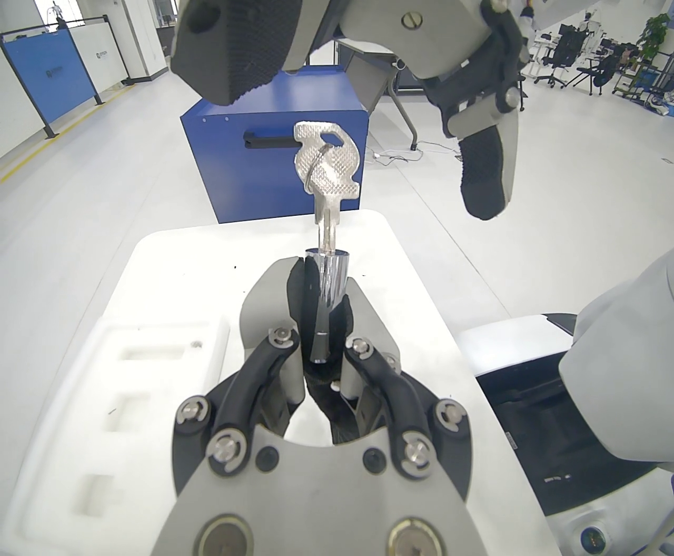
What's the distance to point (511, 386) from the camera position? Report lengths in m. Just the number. 0.662
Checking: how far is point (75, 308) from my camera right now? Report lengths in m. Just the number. 1.182
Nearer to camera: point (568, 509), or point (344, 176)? point (344, 176)
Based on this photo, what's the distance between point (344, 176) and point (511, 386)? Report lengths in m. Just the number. 0.818
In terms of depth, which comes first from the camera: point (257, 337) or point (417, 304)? point (257, 337)
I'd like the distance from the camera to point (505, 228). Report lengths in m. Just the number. 1.609
